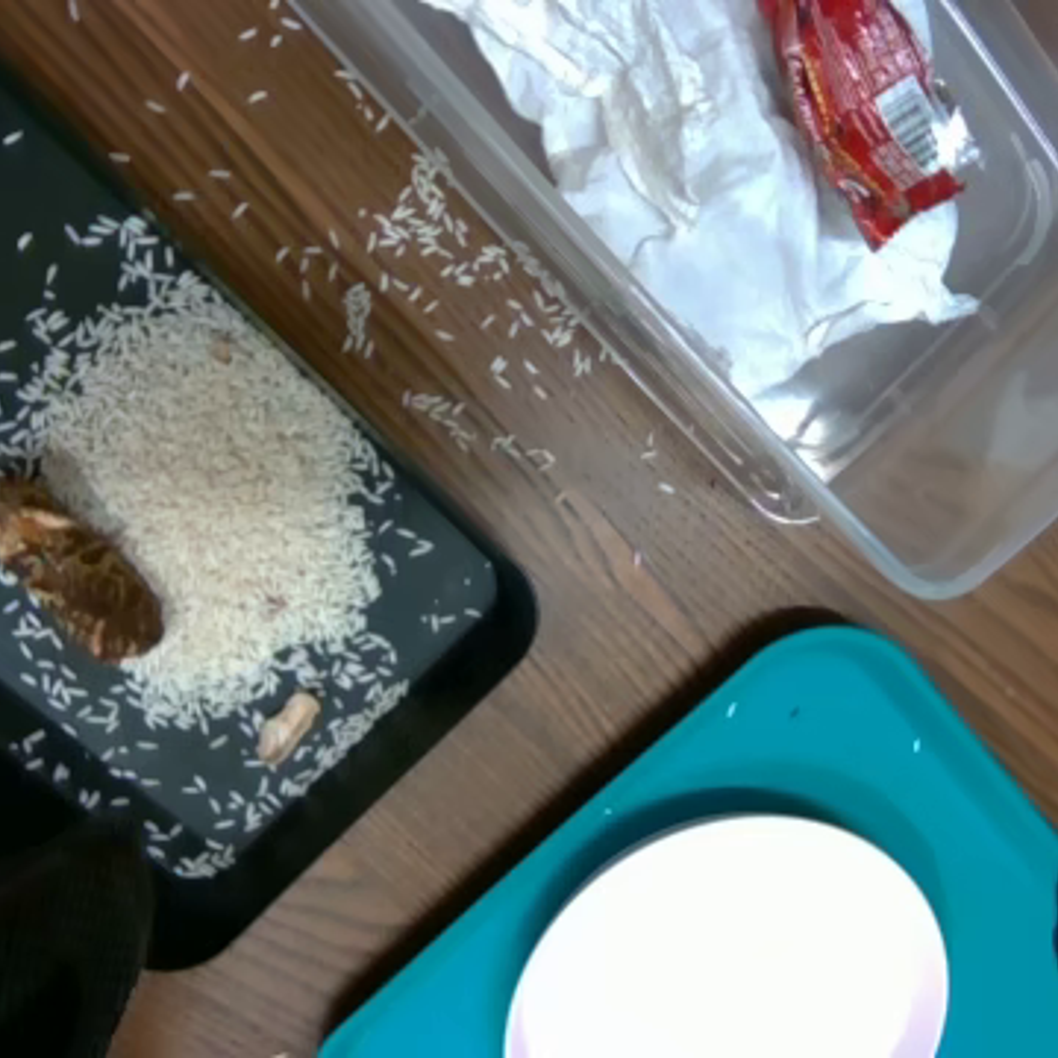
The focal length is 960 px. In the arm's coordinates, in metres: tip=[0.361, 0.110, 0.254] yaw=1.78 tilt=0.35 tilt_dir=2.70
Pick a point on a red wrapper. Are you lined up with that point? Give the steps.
Red wrapper: pixel (877, 116)
Spot straight below the gripper: (456, 505)
Error right in the image ≈ 0.138 m
Error up in the image ≈ 0.131 m
Image right, in the arm's axes = (cos(yaw), sin(yaw)) = (cos(1.78), sin(1.78)) = (-0.208, 0.978)
Image up, in the arm's axes = (-sin(yaw), cos(yaw)) = (-0.978, -0.208)
Move = error right * image right + error up * image up = 0.138 * (-0.208, 0.978) + 0.131 * (-0.978, -0.208) = (-0.157, 0.108) m
Goal = tip + move = (0.361, 0.110) + (-0.157, 0.108) = (0.204, 0.218) m
Length of the move = sqrt((-0.157)^2 + 0.108^2) = 0.191 m
Lined up (within 0.02 m)? 0.191 >= 0.02, so no
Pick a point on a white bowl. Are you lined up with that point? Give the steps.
White bowl: pixel (745, 944)
Spot straight below the gripper: (456, 505)
Error right in the image ≈ 0.114 m
Error up in the image ≈ -0.186 m
Image right, in the arm's axes = (cos(yaw), sin(yaw)) = (cos(1.78), sin(1.78)) = (-0.208, 0.978)
Image up, in the arm's axes = (-sin(yaw), cos(yaw)) = (-0.978, -0.208)
Move = error right * image right + error up * image up = 0.114 * (-0.208, 0.978) + (-0.186) * (-0.978, -0.208) = (0.158, 0.150) m
Goal = tip + move = (0.361, 0.110) + (0.158, 0.150) = (0.519, 0.260) m
Length of the move = sqrt(0.158^2 + 0.150^2) = 0.218 m
Lined up (within 0.02 m)? 0.218 >= 0.02, so no
